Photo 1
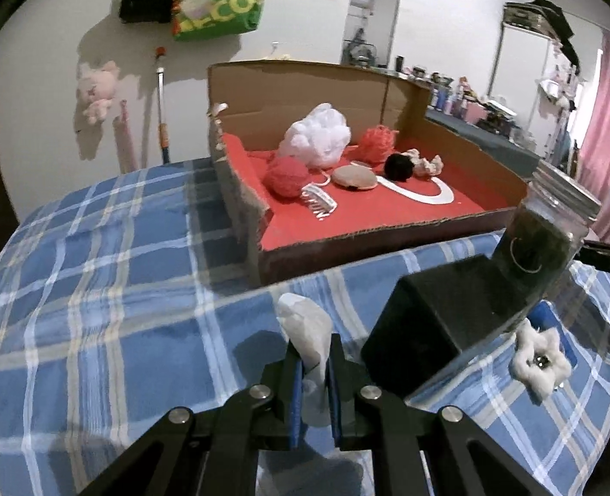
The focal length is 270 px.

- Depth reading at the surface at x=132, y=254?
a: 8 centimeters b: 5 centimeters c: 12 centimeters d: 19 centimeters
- d
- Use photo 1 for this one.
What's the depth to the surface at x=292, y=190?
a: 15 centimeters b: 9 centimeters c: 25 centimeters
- c
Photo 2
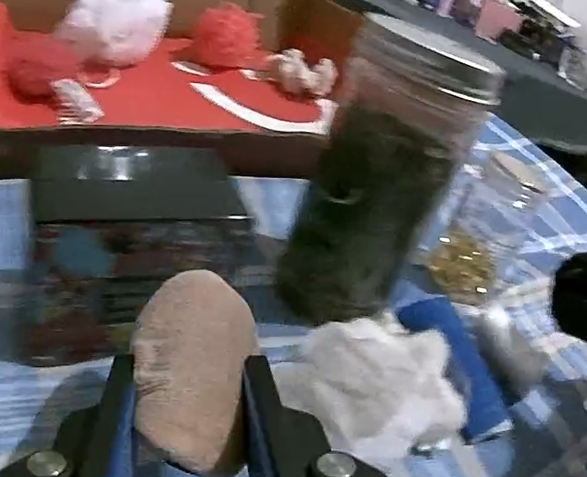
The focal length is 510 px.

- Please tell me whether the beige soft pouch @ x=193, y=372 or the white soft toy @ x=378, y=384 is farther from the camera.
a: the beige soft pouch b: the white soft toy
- b
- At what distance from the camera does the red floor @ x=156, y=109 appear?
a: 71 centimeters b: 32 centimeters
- b
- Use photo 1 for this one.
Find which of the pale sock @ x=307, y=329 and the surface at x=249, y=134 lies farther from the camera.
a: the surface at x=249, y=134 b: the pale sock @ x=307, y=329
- a
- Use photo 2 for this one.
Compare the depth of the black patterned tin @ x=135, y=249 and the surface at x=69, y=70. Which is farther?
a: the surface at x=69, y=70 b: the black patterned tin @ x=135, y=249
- a
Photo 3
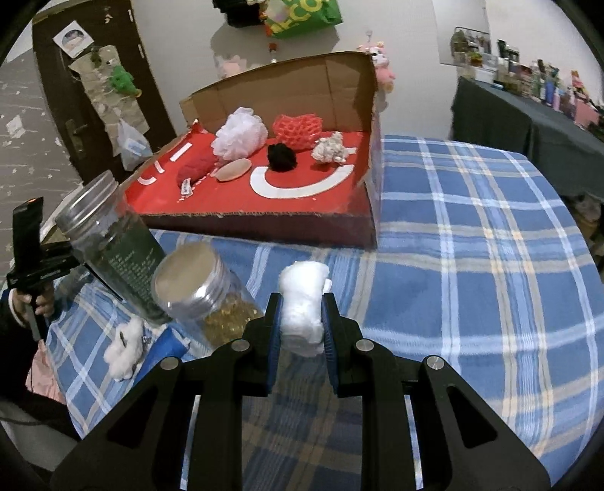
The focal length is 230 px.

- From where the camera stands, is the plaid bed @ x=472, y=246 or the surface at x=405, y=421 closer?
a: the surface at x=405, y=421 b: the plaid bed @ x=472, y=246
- a
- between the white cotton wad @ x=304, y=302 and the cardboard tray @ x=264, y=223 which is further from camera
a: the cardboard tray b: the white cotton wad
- a
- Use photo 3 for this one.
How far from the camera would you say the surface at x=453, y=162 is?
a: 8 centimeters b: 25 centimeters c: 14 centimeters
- b
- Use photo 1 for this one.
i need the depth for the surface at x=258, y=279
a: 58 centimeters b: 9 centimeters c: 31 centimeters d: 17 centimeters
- d
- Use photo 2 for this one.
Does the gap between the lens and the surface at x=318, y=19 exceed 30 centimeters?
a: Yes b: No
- a
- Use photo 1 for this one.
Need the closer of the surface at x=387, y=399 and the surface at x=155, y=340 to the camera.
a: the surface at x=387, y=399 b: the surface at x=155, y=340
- a
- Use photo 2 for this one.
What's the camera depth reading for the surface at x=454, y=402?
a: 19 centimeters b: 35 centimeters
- a
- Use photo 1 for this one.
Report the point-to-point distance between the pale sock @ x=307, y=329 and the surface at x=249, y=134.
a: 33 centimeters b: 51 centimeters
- a
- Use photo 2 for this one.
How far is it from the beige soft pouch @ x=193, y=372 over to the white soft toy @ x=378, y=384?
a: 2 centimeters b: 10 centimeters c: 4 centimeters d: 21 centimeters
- b
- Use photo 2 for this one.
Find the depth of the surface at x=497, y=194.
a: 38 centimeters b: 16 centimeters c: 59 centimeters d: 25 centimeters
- d
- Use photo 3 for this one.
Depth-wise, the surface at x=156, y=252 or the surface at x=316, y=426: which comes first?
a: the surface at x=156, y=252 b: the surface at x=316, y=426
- b
